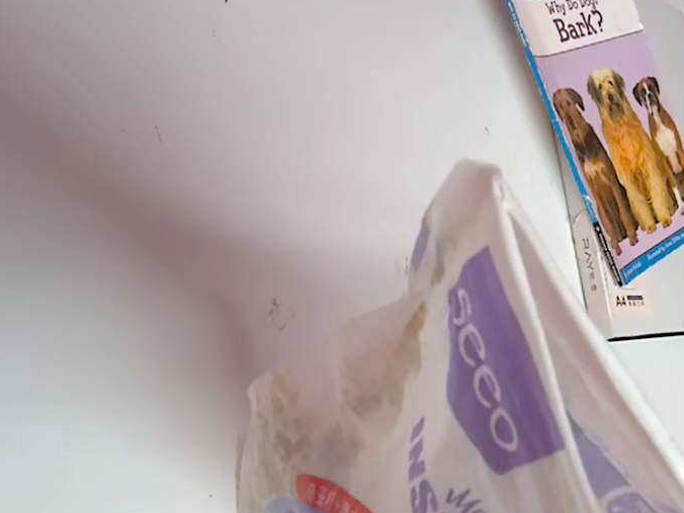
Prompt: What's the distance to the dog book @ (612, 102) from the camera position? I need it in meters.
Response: 0.520

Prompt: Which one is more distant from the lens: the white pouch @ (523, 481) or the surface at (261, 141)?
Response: surface at (261, 141)

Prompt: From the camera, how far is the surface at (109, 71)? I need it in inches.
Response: 14.6

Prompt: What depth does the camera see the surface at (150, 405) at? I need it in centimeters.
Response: 33.1

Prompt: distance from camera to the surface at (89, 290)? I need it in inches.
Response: 13.2

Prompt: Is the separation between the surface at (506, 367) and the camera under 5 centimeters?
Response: no

